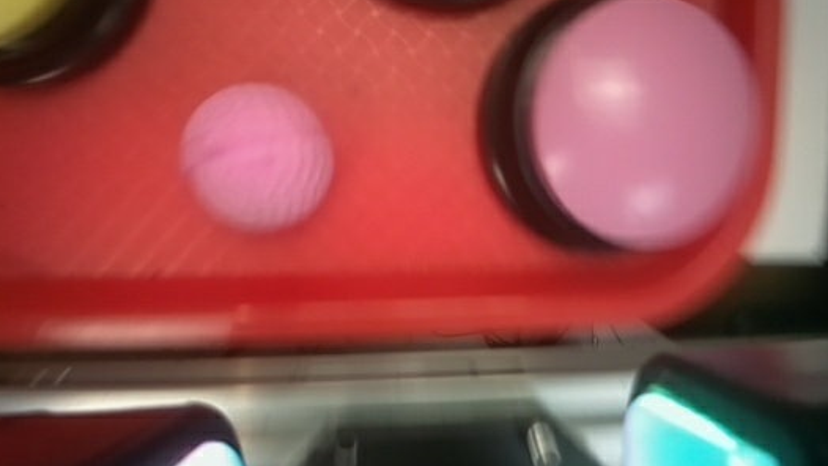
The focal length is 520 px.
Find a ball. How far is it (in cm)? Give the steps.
Pixel: (255, 147)
Edge pixels: (222, 92), (293, 223)
Size in pixels = √((293 − 222)² + (223 − 92)²) = 149 px
Physical size ≈ 3.9 cm
Distance from the camera = focal length × physical size / size in pixels = 520 × 3.9 / 149 = 13.6 cm
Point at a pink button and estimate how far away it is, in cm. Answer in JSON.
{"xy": [644, 128], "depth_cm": 14.7}
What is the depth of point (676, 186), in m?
0.152
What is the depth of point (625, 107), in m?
0.146
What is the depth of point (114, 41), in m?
0.154
